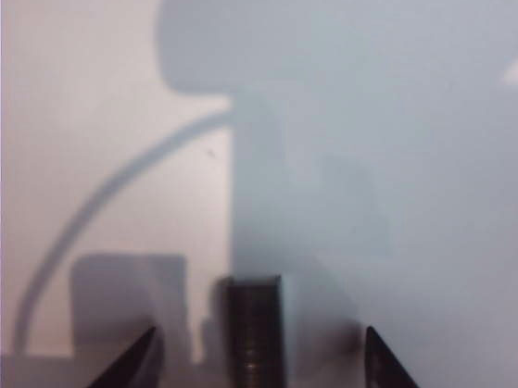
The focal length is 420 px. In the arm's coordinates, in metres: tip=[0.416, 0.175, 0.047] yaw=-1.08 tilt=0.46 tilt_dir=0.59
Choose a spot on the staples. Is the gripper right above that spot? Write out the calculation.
Staples: pixel (255, 335)
Going straight down, the gripper lands at: (264, 329)
Gap right in the image ≈ -0.003 m
Gap up in the image ≈ -0.001 m
Image right, in the arm's axes = (cos(yaw), sin(yaw)) = (cos(-1.08), sin(-1.08)) = (0.471, -0.882)
Image up, in the arm's axes = (-sin(yaw), cos(yaw)) = (0.882, 0.471)
Move = gap right × image right + gap up × image up = -0.003 × (0.471, -0.882) + (-0.001) × (0.882, 0.471) = (-0.002, 0.002) m
New position = tip + move = (0.416, 0.175) + (-0.002, 0.002) = (0.414, 0.177) m
Length of the move = √((-0.002)² + 0.002²) = 0.003 m
Lined up (within 0.02 m)? 0.003 < 0.02, so yes
